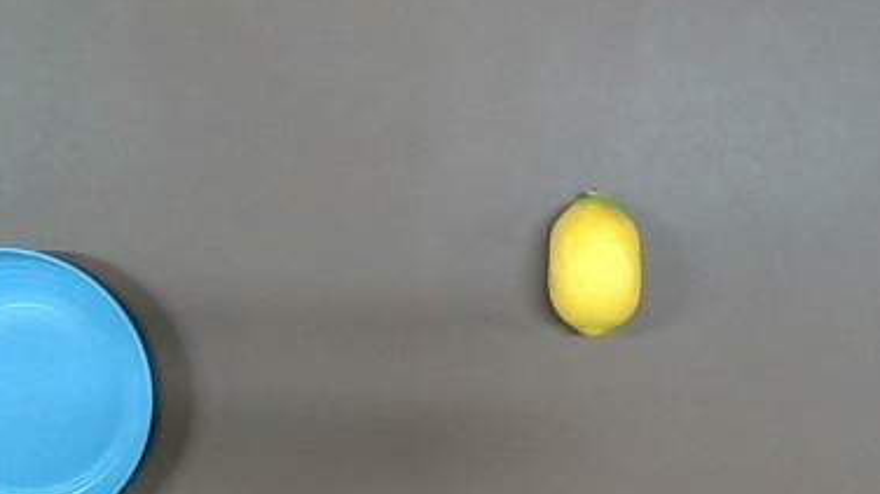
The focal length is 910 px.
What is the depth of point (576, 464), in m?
0.63
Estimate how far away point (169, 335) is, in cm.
62.6
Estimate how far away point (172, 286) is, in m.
0.62
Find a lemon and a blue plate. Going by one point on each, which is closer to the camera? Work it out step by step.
Lemon: pixel (595, 275), depth ≈ 55.5 cm
Blue plate: pixel (8, 396), depth ≈ 62.1 cm
Compare the depths: 55.5 < 62.1
Closer to the camera: lemon
